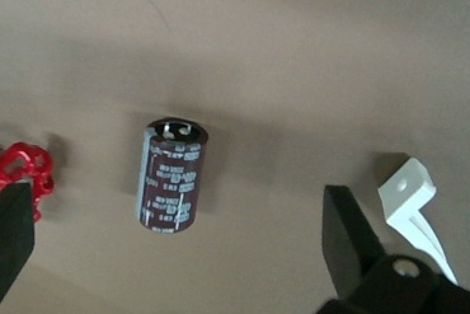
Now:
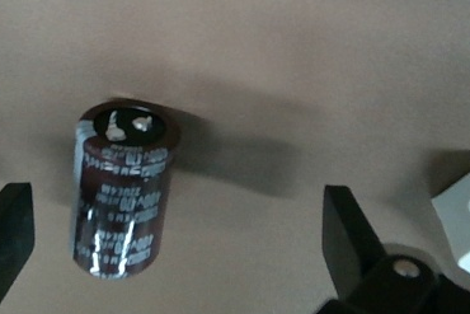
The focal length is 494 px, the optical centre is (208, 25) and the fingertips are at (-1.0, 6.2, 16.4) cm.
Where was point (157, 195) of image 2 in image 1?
[194, 174]
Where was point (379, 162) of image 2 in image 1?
[340, 161]
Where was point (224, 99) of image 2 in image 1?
[236, 117]
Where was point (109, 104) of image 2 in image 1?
[163, 120]
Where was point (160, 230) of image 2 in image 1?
[196, 200]
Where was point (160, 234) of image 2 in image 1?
[196, 202]
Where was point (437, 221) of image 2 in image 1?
[379, 199]
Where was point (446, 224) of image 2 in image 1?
[383, 200]
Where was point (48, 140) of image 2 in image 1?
[122, 145]
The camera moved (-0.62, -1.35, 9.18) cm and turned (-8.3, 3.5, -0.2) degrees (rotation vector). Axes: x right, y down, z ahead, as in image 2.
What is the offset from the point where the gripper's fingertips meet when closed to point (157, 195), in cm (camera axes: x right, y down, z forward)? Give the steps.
Same point in image 1: (194, 174)
Lens distortion: small
Corrected for the turn = (194, 174) rotated by (8.3, -3.5, 0.2) degrees = (164, 99)
Parallax in y = 99 - 195 = -96 px
Pixels from centre = 99 - 25 = 74 px
Depth = (focal length * move down - pixels from centre * move ahead) / parallax = (494 * (-1.35) - 74 * 9.18) / (-96) = (-666.9 - 679.32) / (-96) = -1346.22 / (-96) = 14.0 cm
Right of the camera = (x - centre x) * depth / focal length = (157 - 208) * 14.0 / 494 = -1.4 cm
Down from the camera = (y - centre y) * depth / focal length = (195 - 25) * 14.0 / 494 = 4.8 cm
From the fingertips = (right, down, depth) - fingertips = (-1.4, 4.8, 14.0) - (-1.0, 6.2, 16.4) = (-0.4, -1.4, -2.4) cm
Is that point where the fingertips would close? maybe
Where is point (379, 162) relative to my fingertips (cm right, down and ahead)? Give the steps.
Same point in image 1: (340, 161)
Lens distortion: small
Corrected for the turn = (340, 161) rotated by (8.3, -3.5, 0.2) degrees = (305, 85)
Parallax in y = 85 - 162 = -77 px
Pixels from centre = 85 - 25 = 60 px
Depth = (focal length * move down - pixels from centre * move ahead) / parallax = (494 * (-1.35) - 60 * 9.18) / (-77) = (-666.9 - 550.8) / (-77) = -1217.7 / (-77) = 15.8 cm
Right of the camera = (x - centre x) * depth / focal length = (379 - 208) * 15.8 / 494 = 5.5 cm
Down from the camera = (y - centre y) * depth / focal length = (162 - 25) * 15.8 / 494 = 4.4 cm
From the fingertips = (right, down, depth) - fingertips = (5.5, 4.4, 15.8) - (-1.0, 6.2, 16.4) = (6.5, -1.8, -0.6) cm
Is that point where the fingertips would close? no
